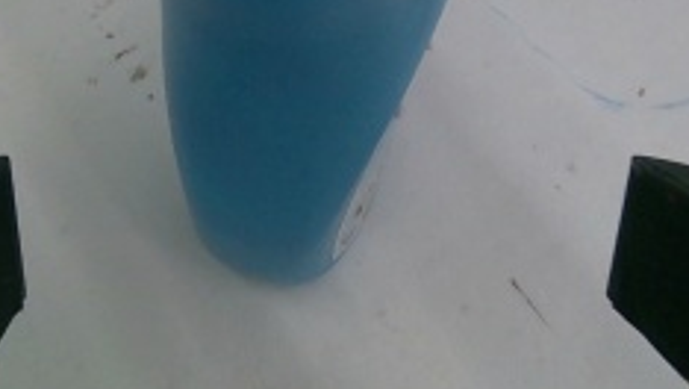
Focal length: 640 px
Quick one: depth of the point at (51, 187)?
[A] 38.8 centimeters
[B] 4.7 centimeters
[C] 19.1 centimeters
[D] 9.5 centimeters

C

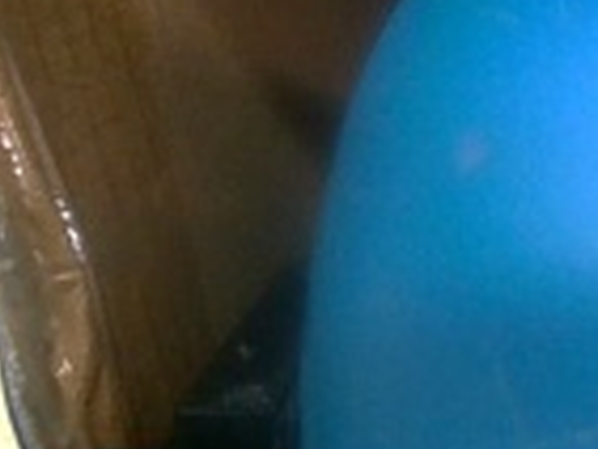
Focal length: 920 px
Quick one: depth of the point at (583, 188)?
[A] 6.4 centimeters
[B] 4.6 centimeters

A

